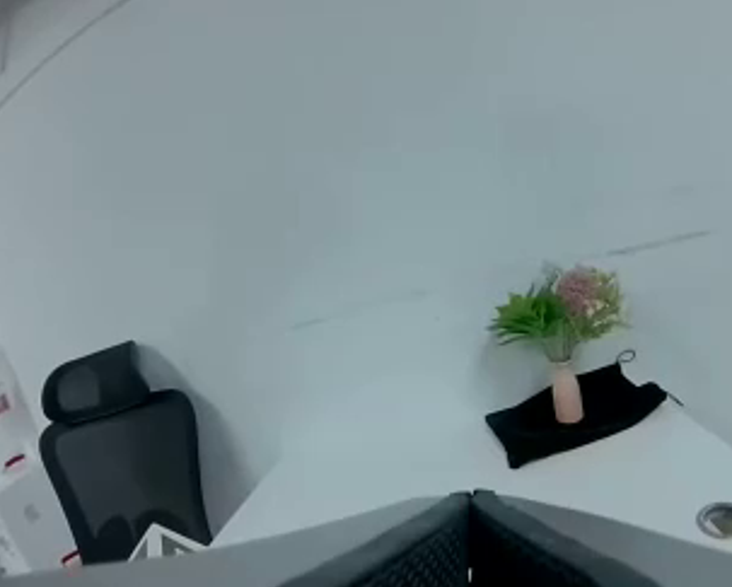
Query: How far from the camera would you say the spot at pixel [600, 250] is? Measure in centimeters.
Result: It's about 65.9 centimeters away.
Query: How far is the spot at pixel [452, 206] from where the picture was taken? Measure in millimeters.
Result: Approximately 730 millimeters.
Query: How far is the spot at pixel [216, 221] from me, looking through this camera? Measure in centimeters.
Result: Depth: 86.2 centimeters.
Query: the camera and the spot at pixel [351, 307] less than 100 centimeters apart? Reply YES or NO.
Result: YES
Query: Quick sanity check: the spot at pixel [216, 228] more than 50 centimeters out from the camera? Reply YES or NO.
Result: YES
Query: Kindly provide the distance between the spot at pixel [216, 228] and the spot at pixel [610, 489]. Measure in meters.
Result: Approximately 0.929 meters.
